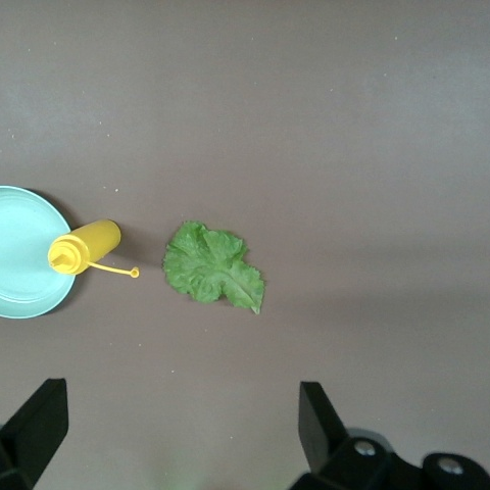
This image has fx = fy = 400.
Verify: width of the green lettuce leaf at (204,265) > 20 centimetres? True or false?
False
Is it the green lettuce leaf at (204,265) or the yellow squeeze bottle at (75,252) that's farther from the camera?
The green lettuce leaf
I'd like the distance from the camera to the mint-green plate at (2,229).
58.1 centimetres
